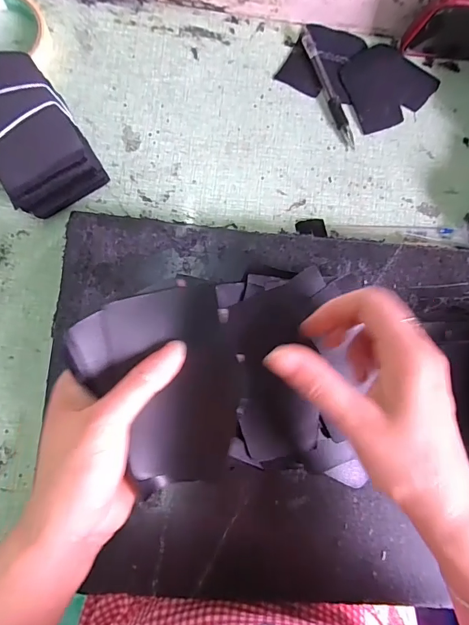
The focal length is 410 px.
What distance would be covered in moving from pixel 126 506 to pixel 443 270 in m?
0.319

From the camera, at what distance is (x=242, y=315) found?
291 millimetres

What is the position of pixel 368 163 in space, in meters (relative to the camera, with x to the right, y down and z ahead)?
(0.133, -0.148, 0.407)

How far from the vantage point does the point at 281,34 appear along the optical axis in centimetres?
42.1

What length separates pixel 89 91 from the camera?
1.289 ft

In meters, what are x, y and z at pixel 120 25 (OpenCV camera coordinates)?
(-0.113, -0.286, 0.408)

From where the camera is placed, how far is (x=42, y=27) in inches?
15.37

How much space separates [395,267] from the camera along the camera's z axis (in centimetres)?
36.4

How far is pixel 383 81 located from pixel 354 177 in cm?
11.0

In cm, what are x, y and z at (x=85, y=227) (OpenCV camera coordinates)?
(-12.6, -7.2, 34.6)

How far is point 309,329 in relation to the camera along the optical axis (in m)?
0.259

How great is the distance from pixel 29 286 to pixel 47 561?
0.761ft

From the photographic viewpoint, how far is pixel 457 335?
0.331m

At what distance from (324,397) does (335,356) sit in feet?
0.246

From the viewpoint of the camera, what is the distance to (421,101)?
0.422 metres

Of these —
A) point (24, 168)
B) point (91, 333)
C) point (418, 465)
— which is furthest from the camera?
point (24, 168)

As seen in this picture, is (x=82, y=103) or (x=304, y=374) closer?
(x=304, y=374)

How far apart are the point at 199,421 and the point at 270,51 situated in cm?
37.2

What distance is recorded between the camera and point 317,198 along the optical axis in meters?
0.396

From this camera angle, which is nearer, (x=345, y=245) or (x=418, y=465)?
(x=418, y=465)

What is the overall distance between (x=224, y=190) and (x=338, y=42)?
8.03 inches

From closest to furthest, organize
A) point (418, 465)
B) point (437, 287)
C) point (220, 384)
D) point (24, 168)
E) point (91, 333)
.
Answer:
point (418, 465) → point (91, 333) → point (220, 384) → point (24, 168) → point (437, 287)

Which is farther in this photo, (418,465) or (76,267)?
(76,267)
